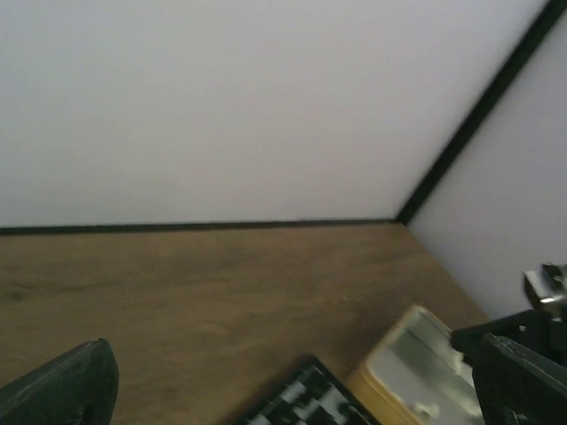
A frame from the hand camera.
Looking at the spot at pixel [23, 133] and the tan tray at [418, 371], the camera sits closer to the spot at pixel [23, 133].
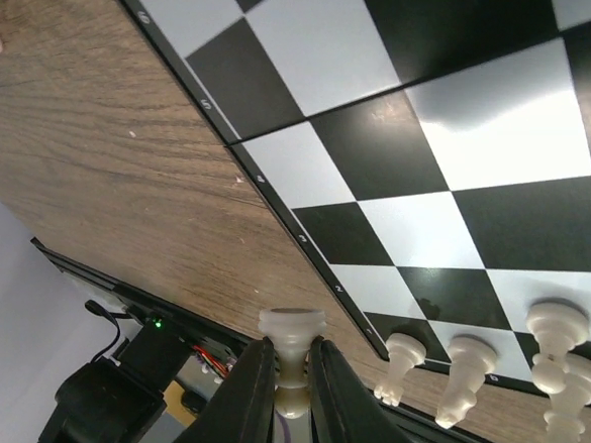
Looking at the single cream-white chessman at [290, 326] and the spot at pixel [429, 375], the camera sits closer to the single cream-white chessman at [290, 326].
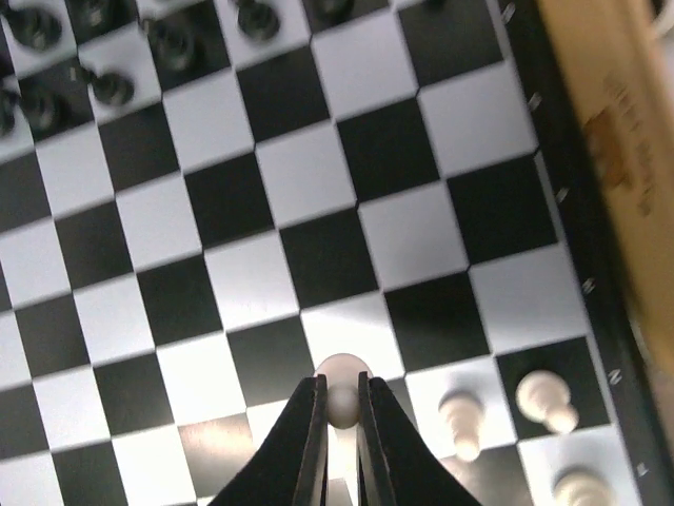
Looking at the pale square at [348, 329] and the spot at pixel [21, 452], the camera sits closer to the pale square at [348, 329].
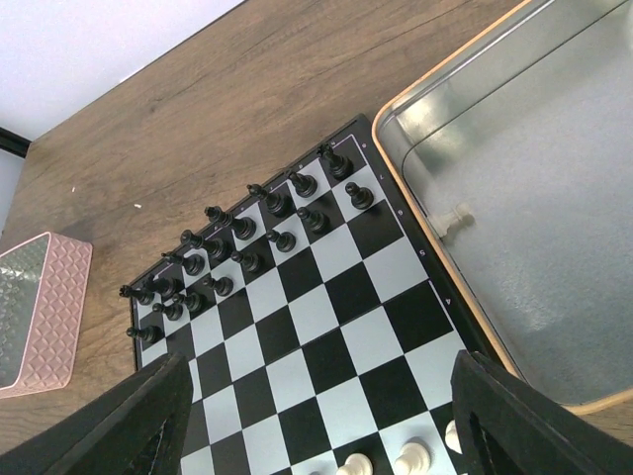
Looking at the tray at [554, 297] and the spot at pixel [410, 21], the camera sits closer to the tray at [554, 297].
